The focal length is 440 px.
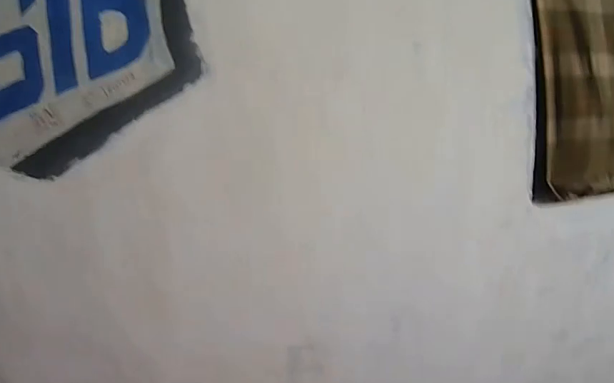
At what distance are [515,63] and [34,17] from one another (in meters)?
0.839

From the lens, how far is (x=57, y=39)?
2.104ft

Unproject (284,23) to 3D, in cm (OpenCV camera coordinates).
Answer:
(-3.2, -25.7, 63.8)

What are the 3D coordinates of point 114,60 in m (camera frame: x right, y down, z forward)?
(-0.319, -0.215, 0.658)

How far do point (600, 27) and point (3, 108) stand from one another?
1.125 meters

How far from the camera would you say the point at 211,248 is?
2.473ft

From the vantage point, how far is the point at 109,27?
2.086 feet

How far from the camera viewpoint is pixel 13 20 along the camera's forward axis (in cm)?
62.9

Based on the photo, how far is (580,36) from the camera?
0.630m

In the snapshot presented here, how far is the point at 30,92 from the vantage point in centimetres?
67.1

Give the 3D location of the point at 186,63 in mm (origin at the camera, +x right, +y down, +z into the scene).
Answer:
(-190, -203, 659)

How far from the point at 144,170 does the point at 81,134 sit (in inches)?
5.24

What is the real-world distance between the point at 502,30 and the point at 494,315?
0.539m

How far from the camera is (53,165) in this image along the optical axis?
714mm

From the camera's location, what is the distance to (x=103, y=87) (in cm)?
67.0

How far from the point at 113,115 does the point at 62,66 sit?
13.2 cm

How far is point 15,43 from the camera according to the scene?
2.108 ft
